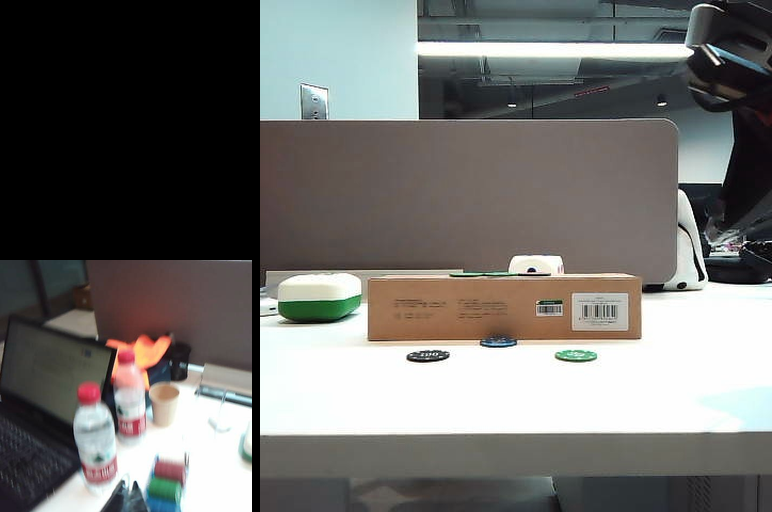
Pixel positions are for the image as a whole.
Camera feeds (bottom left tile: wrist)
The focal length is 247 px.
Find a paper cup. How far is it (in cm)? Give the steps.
Position in the image: (163, 403)
Edges: (164, 381), (164, 427)
Apparent size = 427 - 381 = 46 px
Real size ≈ 11.2 cm
Distance = focal length · real size / apparent size = 247 · 11.2 / 46 = 60.1 cm
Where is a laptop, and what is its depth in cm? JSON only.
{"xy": [33, 413], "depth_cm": 59.9}
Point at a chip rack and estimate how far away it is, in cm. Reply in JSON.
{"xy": [166, 491], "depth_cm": 42.5}
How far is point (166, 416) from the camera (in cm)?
58.7
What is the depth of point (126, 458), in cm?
53.5
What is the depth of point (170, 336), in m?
0.78
